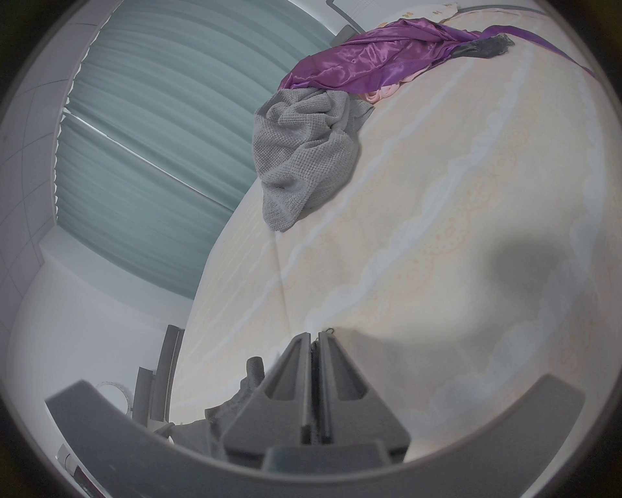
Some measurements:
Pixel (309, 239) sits 16.6 centimetres from the camera.
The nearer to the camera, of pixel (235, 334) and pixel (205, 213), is pixel (235, 334).
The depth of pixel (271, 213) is 21.8 centimetres.
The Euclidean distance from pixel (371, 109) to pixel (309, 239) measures 22.4 centimetres.
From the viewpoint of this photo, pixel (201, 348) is 33.0 centimetres away.
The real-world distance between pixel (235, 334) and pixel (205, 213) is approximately 165.6 centimetres.
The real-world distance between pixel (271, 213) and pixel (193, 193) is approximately 160.2 centimetres.
